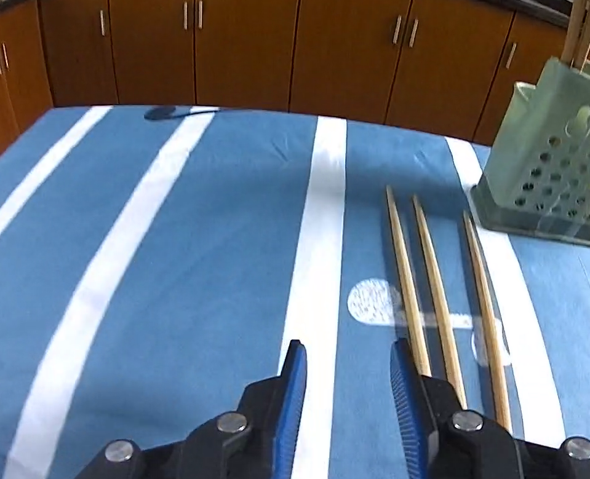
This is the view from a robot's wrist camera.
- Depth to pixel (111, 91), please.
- About 1.412 m.
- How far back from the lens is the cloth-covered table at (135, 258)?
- About 0.227 m.
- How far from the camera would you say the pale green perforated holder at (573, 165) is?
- About 0.212 m.
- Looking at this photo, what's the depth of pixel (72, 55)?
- About 1.288 m.
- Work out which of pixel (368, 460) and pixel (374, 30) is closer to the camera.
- Pixel (368, 460).
